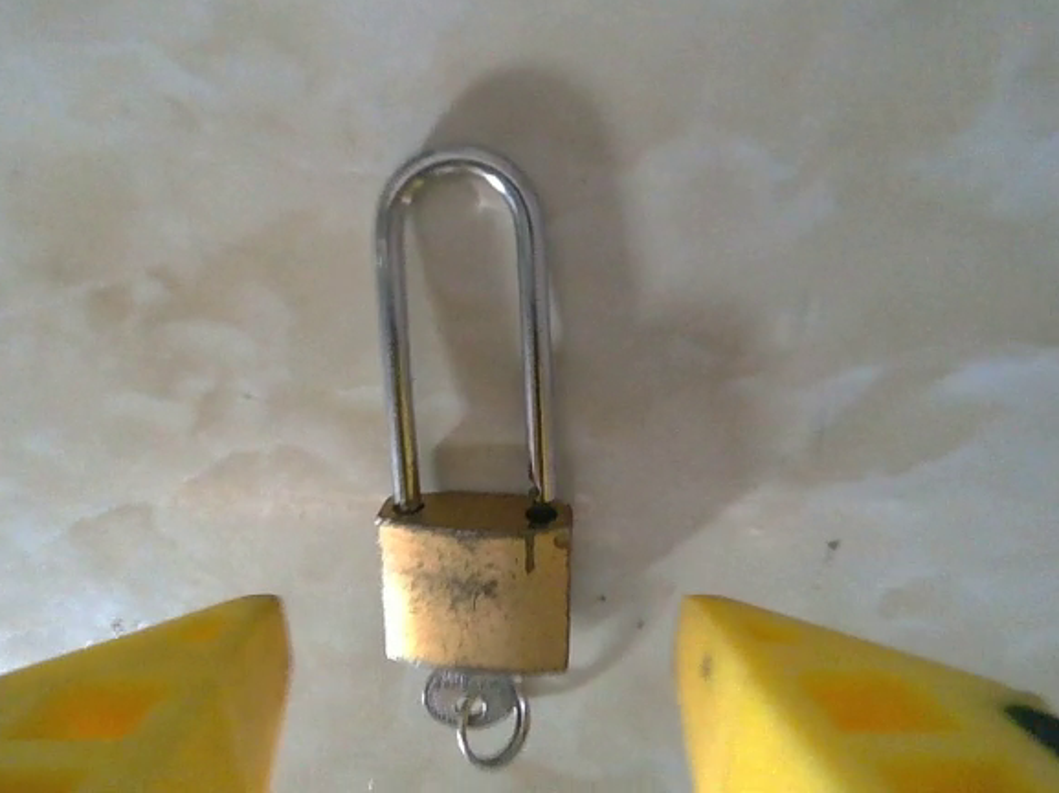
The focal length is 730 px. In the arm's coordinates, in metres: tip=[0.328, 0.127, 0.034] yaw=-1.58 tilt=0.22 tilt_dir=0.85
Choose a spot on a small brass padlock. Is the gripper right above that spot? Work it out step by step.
Small brass padlock: pixel (476, 582)
Where the gripper would land: (495, 572)
Gap right in the picture: about -0.002 m
Gap up in the picture: about -0.002 m
Picture right, in the arm's axes = (cos(yaw), sin(yaw)) = (cos(-1.58), sin(-1.58)) = (-0.009, -1.000)
Picture up, in the arm's axes = (-sin(yaw), cos(yaw)) = (1.000, -0.009)
Move = gap right * picture right + gap up * picture up = -0.002 * (-0.009, -1.000) + (-0.002) * (1.000, -0.009) = (-0.002, 0.002) m
New position = tip + move = (0.328, 0.127) + (-0.002, 0.002) = (0.326, 0.129) m
Length of the move = sqrt((-0.002)^2 + 0.002^2) = 0.003 m
Lined up (within 0.02 m)? 0.003 < 0.02, so yes
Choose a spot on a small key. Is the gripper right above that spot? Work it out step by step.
Small key: pixel (472, 705)
Where the gripper would land: (495, 572)
Gap right in the picture: about -0.006 m
Gap up in the picture: about -0.039 m
Picture right, in the arm's axes = (cos(yaw), sin(yaw)) = (cos(-1.58), sin(-1.58)) = (-0.009, -1.000)
Picture up, in the arm's axes = (-sin(yaw), cos(yaw)) = (1.000, -0.009)
Move = gap right * picture right + gap up * picture up = -0.006 * (-0.009, -1.000) + (-0.039) * (1.000, -0.009) = (-0.039, 0.006) m
New position = tip + move = (0.328, 0.127) + (-0.039, 0.006) = (0.289, 0.133) m
Length of the move = sqrt((-0.039)^2 + 0.006^2) = 0.039 m
Lined up (within 0.02 m)? 0.039 >= 0.02, so no
